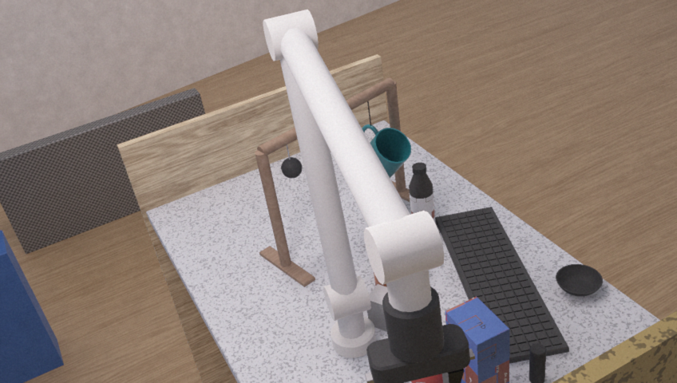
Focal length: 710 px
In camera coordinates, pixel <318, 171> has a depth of 1.1m.
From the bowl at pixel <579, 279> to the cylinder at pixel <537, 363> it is 0.3m.
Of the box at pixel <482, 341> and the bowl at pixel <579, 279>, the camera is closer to the box.
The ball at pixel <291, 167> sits 1.4m from the camera.
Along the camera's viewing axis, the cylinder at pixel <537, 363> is 1.2m out.
